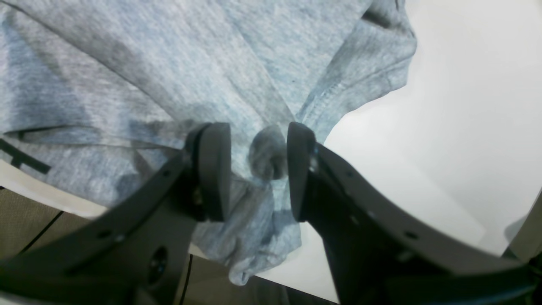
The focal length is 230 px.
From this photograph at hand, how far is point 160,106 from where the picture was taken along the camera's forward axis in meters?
0.13

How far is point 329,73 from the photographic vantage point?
0.14 m

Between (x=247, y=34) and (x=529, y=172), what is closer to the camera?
(x=247, y=34)

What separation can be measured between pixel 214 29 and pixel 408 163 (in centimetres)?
19.7

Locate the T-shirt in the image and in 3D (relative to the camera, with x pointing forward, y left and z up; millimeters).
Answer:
(237, 50), at (131, 19, 58)

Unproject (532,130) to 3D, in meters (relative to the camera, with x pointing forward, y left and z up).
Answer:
(0.237, -0.274, 0.024)

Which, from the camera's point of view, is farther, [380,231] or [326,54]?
[326,54]

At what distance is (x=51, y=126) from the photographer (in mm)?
117

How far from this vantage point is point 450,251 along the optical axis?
4.9cm

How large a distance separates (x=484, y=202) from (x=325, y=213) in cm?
28.5

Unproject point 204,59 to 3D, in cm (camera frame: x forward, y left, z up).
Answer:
(13.4, 3.8, 5.4)

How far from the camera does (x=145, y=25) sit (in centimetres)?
12.4

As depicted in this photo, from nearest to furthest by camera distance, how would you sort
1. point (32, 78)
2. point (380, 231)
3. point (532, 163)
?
point (380, 231)
point (32, 78)
point (532, 163)

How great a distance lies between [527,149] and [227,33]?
0.33 meters

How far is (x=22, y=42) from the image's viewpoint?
0.343 feet

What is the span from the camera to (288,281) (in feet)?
0.73

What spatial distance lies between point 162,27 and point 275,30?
61 mm

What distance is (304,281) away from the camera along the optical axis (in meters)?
0.23
